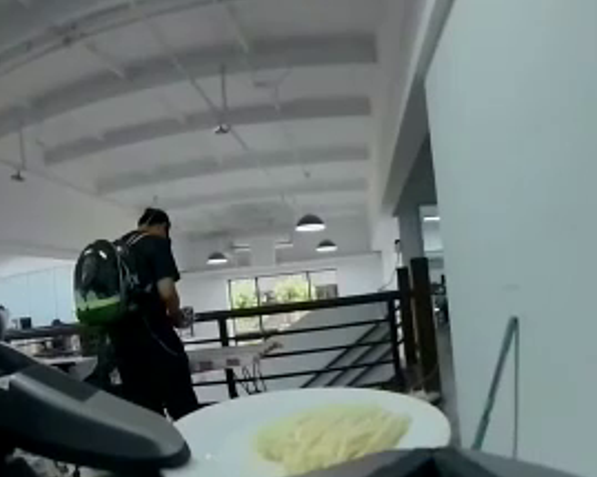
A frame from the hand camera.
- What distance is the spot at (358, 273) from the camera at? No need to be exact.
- ~5.23 meters
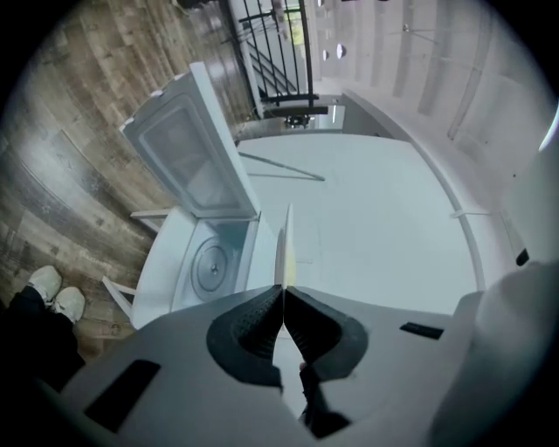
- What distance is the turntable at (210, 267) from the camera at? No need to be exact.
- ~0.43 meters
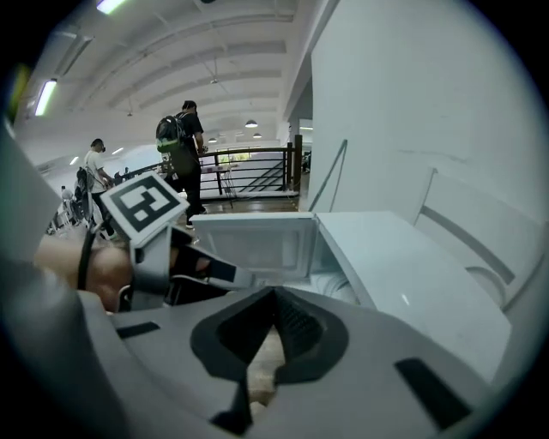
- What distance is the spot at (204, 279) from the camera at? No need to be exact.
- ~0.11 meters
